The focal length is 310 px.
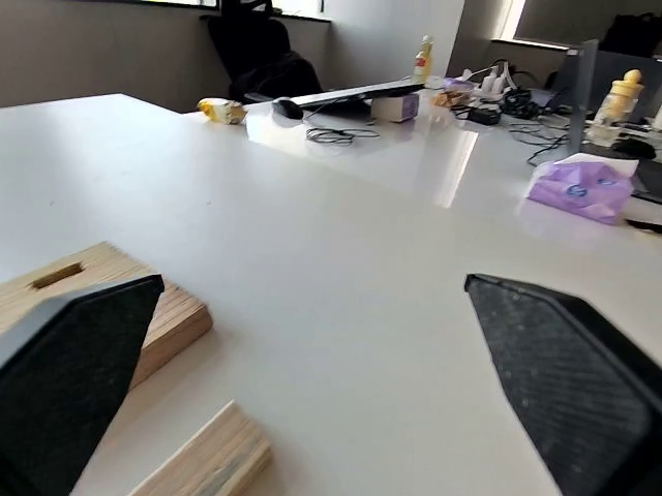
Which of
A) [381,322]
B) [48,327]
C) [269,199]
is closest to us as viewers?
[48,327]

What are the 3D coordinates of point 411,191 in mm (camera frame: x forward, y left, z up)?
(496, -143, 118)

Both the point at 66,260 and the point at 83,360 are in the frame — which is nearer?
the point at 83,360

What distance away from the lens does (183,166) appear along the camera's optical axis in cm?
48.3

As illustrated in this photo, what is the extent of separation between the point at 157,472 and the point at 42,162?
500 mm

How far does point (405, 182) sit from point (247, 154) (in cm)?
27.6

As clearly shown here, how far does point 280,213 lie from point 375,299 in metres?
0.178

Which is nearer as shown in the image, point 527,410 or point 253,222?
point 527,410

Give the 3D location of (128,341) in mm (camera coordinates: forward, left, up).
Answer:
(78, 47, -19)

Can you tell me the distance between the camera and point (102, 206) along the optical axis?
0.373 m

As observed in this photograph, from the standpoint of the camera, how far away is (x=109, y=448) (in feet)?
0.570

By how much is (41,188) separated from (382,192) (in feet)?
1.483

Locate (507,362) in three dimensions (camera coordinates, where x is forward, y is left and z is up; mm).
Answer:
(75, -44, -23)

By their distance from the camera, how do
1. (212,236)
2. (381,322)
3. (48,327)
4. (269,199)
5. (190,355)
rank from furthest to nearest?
(269,199)
(212,236)
(381,322)
(190,355)
(48,327)

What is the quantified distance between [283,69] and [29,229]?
1457mm

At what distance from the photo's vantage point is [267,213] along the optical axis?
397 mm

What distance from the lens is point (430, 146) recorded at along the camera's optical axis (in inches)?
27.52

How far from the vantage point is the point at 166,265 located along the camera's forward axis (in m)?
0.302

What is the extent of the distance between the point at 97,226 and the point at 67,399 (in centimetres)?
34.8

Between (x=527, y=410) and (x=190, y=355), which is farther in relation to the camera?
(x=190, y=355)

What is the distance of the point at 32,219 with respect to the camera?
339 millimetres

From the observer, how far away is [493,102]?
1.100 meters

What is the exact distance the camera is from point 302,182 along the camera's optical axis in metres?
0.480
